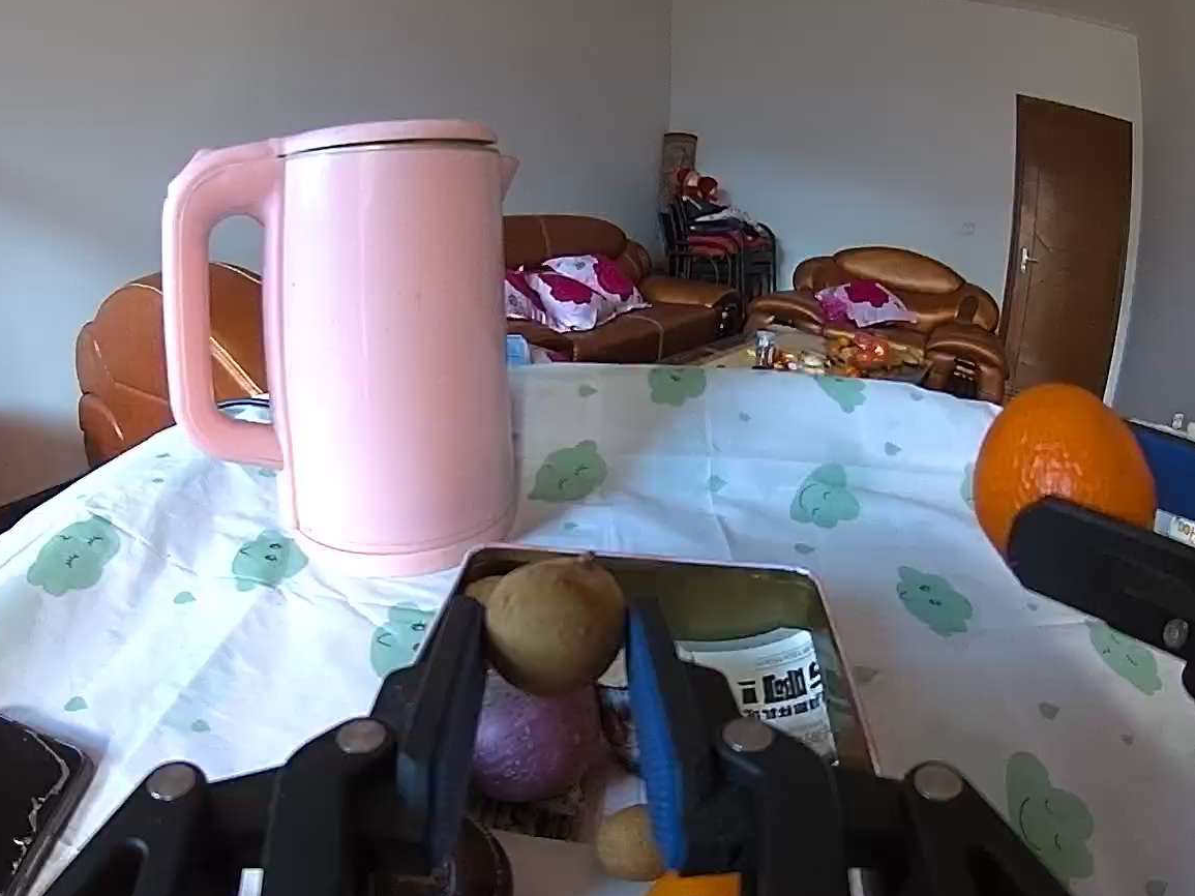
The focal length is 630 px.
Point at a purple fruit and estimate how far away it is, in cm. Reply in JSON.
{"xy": [535, 745], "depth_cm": 17.4}
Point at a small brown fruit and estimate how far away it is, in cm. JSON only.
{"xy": [553, 615], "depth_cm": 10.6}
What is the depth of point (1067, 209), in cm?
287.4
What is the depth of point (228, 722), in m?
0.212
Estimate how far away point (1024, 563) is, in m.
0.091
